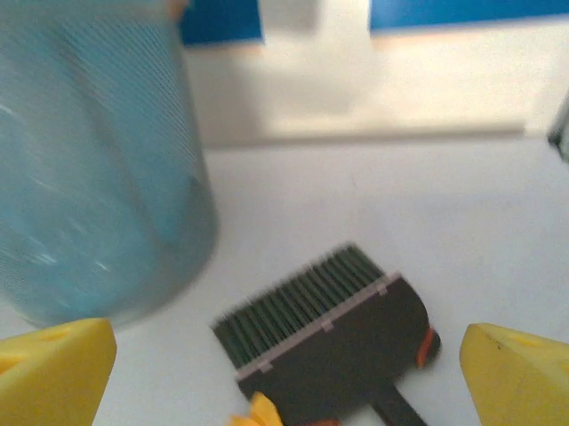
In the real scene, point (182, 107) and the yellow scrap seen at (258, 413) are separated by 21.1 cm, point to point.
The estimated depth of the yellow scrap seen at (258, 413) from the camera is 22.0 cm.
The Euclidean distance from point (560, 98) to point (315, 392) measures 48.2 cm.
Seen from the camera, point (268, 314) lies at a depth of 28.2 cm.
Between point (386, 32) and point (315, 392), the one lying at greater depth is point (386, 32).
